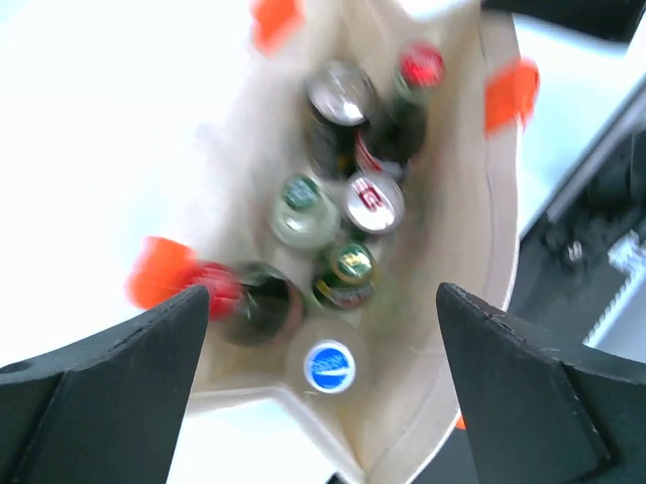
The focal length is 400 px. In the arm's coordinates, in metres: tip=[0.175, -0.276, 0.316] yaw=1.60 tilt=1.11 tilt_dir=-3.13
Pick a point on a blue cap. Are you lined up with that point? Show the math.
Blue cap: pixel (329, 366)
Where the gripper would land if lowered vertically: (321, 321)
Gap right in the image ≈ 0.005 m
Gap up in the image ≈ -0.034 m
Image right, in the arm's axes = (cos(yaw), sin(yaw)) = (cos(1.60), sin(1.60)) = (-0.029, 1.000)
Image up, in the arm's axes = (-sin(yaw), cos(yaw)) = (-1.000, -0.029)
Move = gap right × image right + gap up × image up = 0.005 × (-0.029, 1.000) + (-0.034) × (-1.000, -0.029) = (0.034, 0.006) m
Goal = tip + move = (0.175, -0.276) + (0.034, 0.006) = (0.209, -0.270) m
Length of the move = √(0.034² + 0.006²) = 0.035 m
Lined up (within 0.02 m)? 0.035 ≥ 0.02, so no
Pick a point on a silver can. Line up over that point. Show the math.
Silver can: pixel (373, 202)
Where the gripper would land if lowered vertically: (321, 321)
Gap right in the image ≈ 0.046 m
Gap up in the image ≈ 0.095 m
Image right, in the arm's axes = (cos(yaw), sin(yaw)) = (cos(1.60), sin(1.60)) = (-0.029, 1.000)
Image up, in the arm's axes = (-sin(yaw), cos(yaw)) = (-1.000, -0.029)
Move = gap right × image right + gap up × image up = 0.046 × (-0.029, 1.000) + 0.095 × (-1.000, -0.029) = (-0.096, 0.043) m
Goal = tip + move = (0.175, -0.276) + (-0.096, 0.043) = (0.079, -0.233) m
Length of the move = √((-0.096)² + 0.043²) = 0.105 m
Already lined up (within 0.02 m)? 0.105 ≥ 0.02, so no
